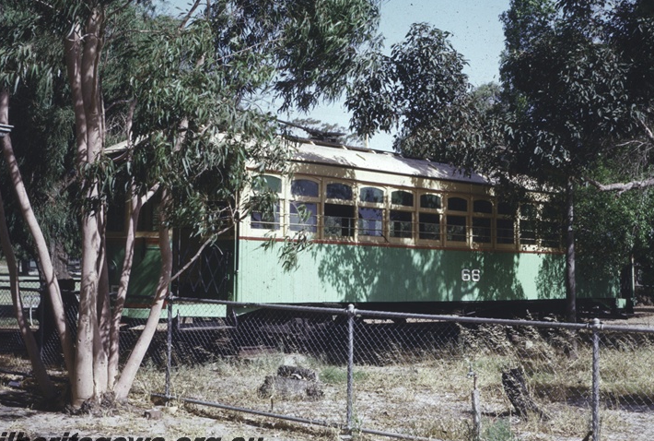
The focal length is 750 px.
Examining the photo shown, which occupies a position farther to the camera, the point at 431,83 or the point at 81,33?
the point at 431,83

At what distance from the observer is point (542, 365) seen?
38.6 ft

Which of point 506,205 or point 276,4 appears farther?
point 506,205

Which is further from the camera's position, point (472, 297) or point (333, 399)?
point (472, 297)

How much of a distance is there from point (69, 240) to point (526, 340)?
977 cm

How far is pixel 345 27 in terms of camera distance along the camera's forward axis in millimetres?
9581

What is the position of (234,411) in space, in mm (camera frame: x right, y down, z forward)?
(-1057, 2182, 8512)

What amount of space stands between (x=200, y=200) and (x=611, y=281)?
43.9 feet

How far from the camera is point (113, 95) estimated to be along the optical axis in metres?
14.4

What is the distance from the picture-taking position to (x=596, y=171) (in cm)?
1611

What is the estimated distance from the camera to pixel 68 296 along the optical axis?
1264 cm

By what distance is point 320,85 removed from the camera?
10.6 meters

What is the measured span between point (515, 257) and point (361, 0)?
7.86m

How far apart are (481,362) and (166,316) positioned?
488 centimetres

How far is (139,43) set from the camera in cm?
972

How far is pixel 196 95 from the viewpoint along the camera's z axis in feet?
26.3

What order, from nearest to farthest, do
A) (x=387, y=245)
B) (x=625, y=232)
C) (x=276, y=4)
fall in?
(x=276, y=4) < (x=387, y=245) < (x=625, y=232)

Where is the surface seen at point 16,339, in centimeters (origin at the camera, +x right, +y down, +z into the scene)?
(-615, 234, 1474)

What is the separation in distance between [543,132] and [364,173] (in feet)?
11.1

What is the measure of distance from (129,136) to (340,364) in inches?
216

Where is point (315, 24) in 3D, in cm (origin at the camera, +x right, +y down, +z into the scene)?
(-15, -248, 942)

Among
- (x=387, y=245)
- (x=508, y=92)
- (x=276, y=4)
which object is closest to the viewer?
(x=276, y=4)

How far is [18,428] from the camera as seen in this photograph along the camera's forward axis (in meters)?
7.61
